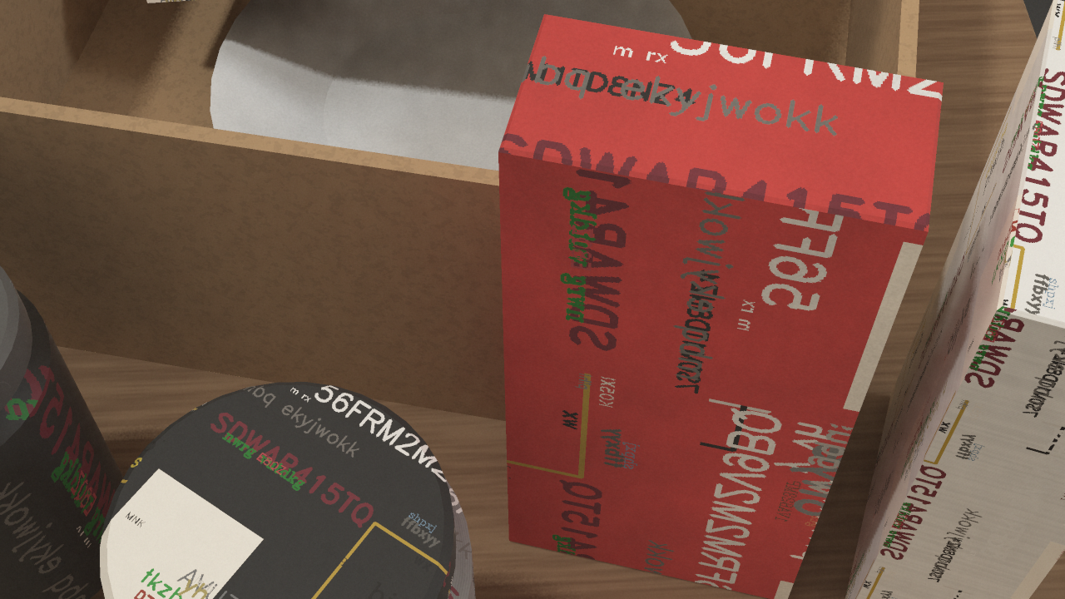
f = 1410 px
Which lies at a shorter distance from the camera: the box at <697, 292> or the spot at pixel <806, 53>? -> the box at <697, 292>
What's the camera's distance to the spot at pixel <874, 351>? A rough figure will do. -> 31 cm
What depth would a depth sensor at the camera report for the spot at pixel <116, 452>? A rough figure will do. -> 45 cm
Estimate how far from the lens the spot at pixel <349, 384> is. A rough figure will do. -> 46 cm
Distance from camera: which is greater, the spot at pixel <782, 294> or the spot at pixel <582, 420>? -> the spot at pixel <582, 420>
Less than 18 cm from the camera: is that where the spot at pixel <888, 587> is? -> no
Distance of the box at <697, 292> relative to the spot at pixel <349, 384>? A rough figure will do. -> 18 cm
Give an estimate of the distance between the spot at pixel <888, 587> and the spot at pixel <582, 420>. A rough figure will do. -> 9 cm
